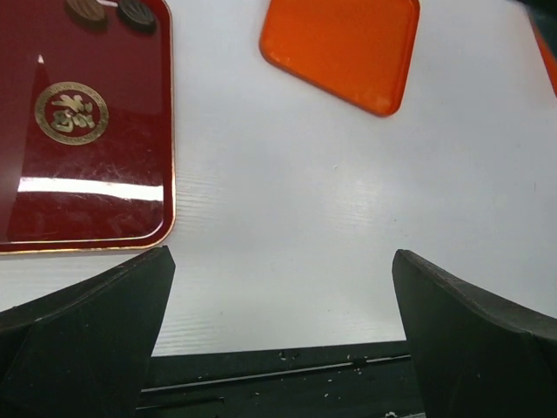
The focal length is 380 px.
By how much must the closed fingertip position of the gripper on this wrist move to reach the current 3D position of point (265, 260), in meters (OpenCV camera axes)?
(-0.015, 0.034, 0.233)

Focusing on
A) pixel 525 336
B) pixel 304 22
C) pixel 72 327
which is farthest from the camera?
pixel 304 22

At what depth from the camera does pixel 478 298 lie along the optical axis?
0.090 m

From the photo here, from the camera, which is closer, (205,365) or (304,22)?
(205,365)

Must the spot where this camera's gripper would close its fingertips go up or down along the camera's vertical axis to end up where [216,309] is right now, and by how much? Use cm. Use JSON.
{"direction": "down", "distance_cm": 7.7}

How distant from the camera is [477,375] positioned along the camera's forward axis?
78 mm

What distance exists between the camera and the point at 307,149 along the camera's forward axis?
41.3 centimetres

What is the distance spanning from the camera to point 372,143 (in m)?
0.444

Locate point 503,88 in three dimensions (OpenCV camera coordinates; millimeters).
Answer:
(333, -178, 541)

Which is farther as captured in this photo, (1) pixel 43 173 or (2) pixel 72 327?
(1) pixel 43 173

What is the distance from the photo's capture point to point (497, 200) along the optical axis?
513 mm

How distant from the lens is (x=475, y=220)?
19.44 inches

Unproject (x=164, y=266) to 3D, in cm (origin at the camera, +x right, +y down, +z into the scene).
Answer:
(-4.2, 2.1, 14.2)

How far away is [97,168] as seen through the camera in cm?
33.4

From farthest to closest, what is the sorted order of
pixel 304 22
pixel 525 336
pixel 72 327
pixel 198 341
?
pixel 304 22, pixel 198 341, pixel 72 327, pixel 525 336

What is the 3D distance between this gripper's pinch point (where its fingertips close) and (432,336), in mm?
64

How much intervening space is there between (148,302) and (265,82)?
32.3 cm

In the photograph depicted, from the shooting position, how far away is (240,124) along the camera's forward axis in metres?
0.388

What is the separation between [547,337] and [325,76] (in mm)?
403

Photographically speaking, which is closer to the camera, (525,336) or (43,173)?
(525,336)

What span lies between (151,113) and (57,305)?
295 millimetres

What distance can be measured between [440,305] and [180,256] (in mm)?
289

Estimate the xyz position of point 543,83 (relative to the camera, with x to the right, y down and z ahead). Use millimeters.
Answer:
(421, -200, 577)

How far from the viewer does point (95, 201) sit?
331 millimetres

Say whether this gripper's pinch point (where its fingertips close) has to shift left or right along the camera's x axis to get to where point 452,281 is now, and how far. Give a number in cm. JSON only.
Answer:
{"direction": "right", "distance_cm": 4.7}

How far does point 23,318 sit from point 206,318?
0.943 feet

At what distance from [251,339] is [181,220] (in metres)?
0.133
